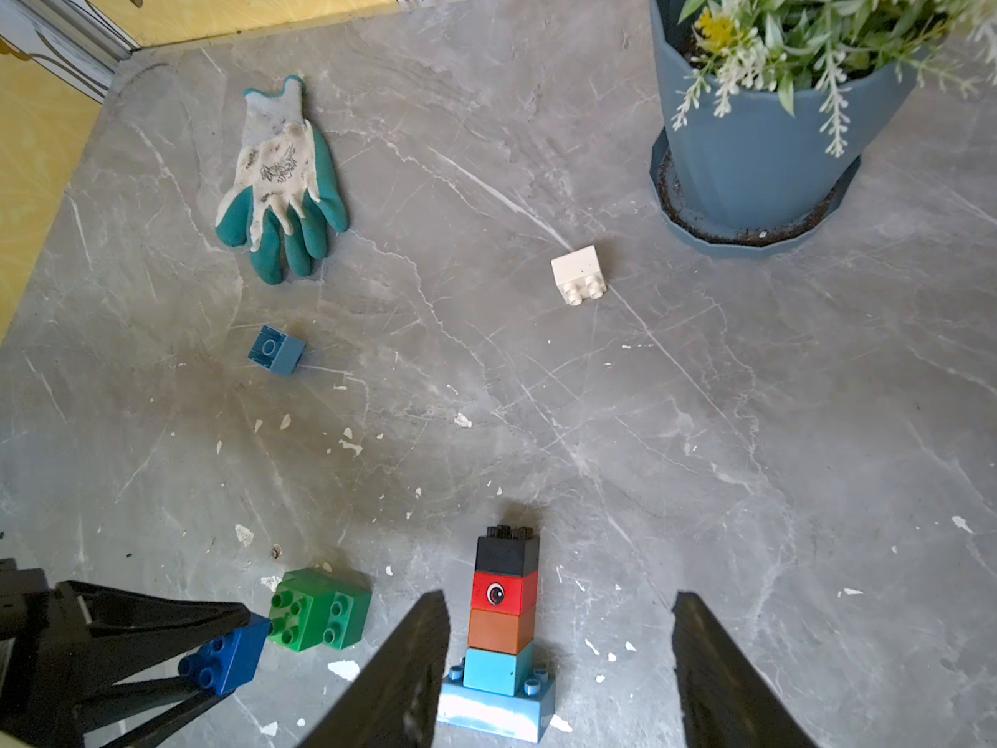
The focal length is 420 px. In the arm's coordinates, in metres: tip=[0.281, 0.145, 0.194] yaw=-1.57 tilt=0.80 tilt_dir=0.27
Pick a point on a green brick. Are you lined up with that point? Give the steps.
Green brick: pixel (319, 606)
Where the gripper would land if lowered vertically: (630, 552)
Offset right in the image: about -0.201 m
Offset up in the image: about -0.034 m
Image right, in the arm's axes = (cos(yaw), sin(yaw)) = (cos(-1.57), sin(-1.57)) = (0.001, -1.000)
Image up, in the arm's axes = (-sin(yaw), cos(yaw)) = (1.000, 0.001)
Move = offset right * image right + offset up * image up = -0.201 * (0.001, -1.000) + (-0.034) * (1.000, 0.001) = (-0.034, 0.201) m
New position = tip + move = (0.281, 0.145) + (-0.034, 0.201) = (0.247, 0.346) m
Length of the move = sqrt((-0.034)^2 + 0.201^2) = 0.204 m
Lined up (within 0.02 m)? 0.204 >= 0.02, so no
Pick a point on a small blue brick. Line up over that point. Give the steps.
Small blue brick: pixel (224, 663)
Where the gripper would land if lowered vertically: (630, 552)
Offset right in the image: about -0.195 m
Offset up in the image: about -0.046 m
Image right, in the arm's axes = (cos(yaw), sin(yaw)) = (cos(-1.57), sin(-1.57)) = (0.001, -1.000)
Image up, in the arm's axes = (-sin(yaw), cos(yaw)) = (1.000, 0.001)
Move = offset right * image right + offset up * image up = -0.195 * (0.001, -1.000) + (-0.046) * (1.000, 0.001) = (-0.046, 0.195) m
New position = tip + move = (0.281, 0.145) + (-0.046, 0.195) = (0.235, 0.340) m
Length of the move = sqrt((-0.046)^2 + 0.195^2) = 0.200 m
Lined up already (within 0.02 m)? 0.200 >= 0.02, so no
